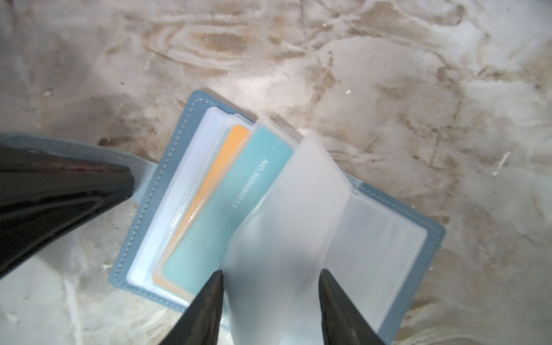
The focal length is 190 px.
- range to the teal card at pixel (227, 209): 97 millimetres
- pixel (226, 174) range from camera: 97 millimetres
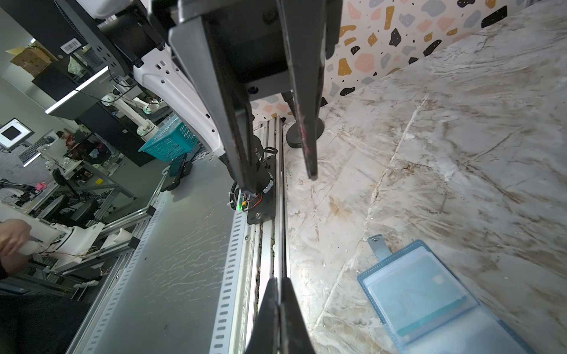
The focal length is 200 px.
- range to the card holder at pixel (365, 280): 278 millimetres
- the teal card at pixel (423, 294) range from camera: 238 millimetres
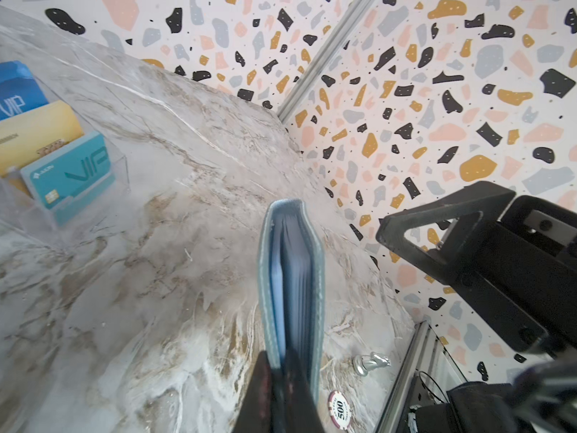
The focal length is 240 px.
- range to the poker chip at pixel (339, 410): 311 millimetres
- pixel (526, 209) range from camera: 153 millimetres
